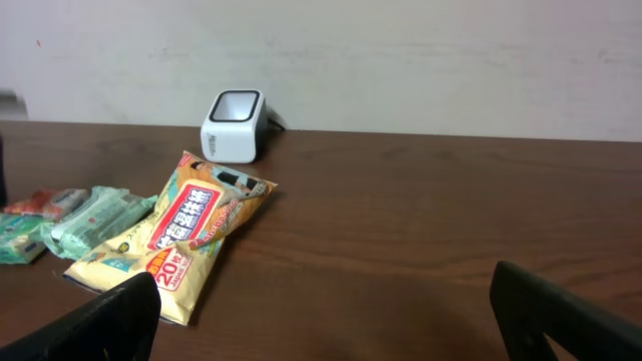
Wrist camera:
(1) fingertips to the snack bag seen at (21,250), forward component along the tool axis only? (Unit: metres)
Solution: approximately 0.197 meters
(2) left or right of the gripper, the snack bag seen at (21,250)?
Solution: left
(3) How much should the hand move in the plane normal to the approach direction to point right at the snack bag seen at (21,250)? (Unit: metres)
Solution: left by 0.306 meters, down by 0.133 meters
